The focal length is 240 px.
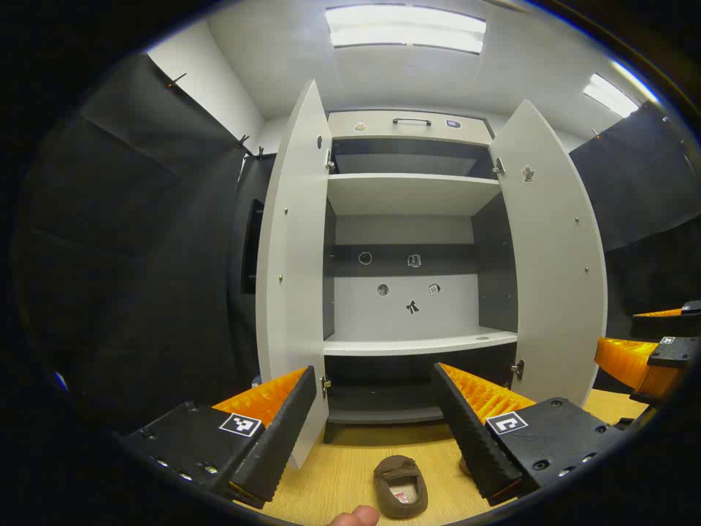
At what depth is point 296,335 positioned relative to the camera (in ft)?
1.15

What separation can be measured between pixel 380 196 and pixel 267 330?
0.56 meters

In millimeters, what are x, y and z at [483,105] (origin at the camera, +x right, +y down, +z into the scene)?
(1379, -2015, 1701)

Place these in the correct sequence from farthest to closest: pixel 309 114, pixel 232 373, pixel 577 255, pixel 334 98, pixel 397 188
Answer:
pixel 334 98, pixel 232 373, pixel 397 188, pixel 309 114, pixel 577 255

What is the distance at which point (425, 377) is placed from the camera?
2.141ft

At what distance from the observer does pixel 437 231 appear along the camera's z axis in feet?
2.51

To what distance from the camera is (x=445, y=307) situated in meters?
0.73

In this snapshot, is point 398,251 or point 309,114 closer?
point 309,114

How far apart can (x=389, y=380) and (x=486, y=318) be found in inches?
15.37

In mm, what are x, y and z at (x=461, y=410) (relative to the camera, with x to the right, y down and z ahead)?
(50, 81, 81)

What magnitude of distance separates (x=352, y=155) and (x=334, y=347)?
0.70 metres

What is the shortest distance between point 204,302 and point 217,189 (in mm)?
603

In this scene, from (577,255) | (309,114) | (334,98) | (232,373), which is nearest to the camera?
(577,255)

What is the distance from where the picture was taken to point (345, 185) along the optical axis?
61.7 cm

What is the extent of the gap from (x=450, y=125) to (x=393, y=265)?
24.91 inches

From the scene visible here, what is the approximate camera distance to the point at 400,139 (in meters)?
0.66

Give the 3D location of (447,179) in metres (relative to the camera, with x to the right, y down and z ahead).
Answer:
(0.254, -0.259, 0.554)

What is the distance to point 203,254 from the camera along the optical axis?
869 millimetres

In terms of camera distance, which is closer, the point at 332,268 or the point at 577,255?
the point at 577,255

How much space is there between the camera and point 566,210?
290mm

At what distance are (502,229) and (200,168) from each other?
4.035 ft

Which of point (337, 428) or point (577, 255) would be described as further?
point (337, 428)

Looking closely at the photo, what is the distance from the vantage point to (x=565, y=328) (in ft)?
0.92
